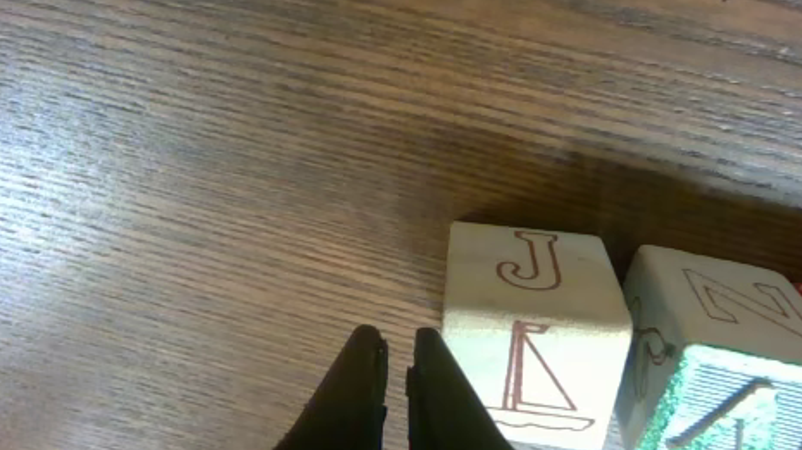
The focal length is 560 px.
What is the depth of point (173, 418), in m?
0.15
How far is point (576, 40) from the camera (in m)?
0.10
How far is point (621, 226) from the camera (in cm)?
11.3
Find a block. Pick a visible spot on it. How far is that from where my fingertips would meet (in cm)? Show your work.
Where the fingertips would meet: at (392, 355), depth ≈ 9.5 cm
Block: at (538, 323), depth ≈ 9.0 cm
Forward = object depth − fingertip depth = 9.0 − 9.5 = -0.5 cm
Right of the fingertips ≈ 2.4 cm
Down from the fingertips ≈ -0.7 cm
Straight-line distance = √(forward² + right² + down²) = √((-0.5)² + 2.4² + (-0.7)²) = 2.5 cm
